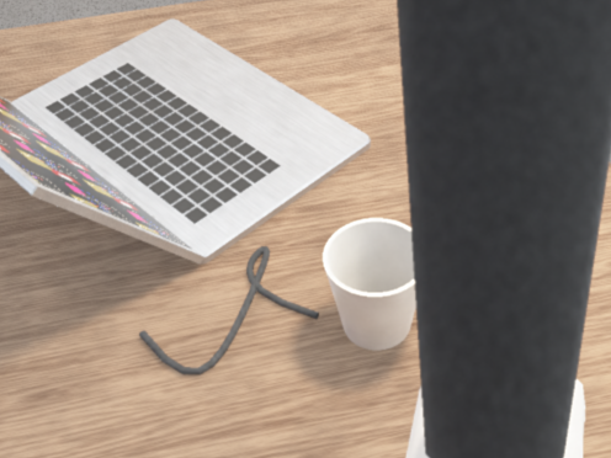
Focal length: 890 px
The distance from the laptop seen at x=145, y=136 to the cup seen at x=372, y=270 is 12.6 inches.
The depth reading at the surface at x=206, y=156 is 36.2 inches.
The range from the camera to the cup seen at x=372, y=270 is 30.2 inches.
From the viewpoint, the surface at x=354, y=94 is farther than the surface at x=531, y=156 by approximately 27.9 inches.
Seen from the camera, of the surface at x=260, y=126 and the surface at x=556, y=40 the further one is the surface at x=260, y=126.
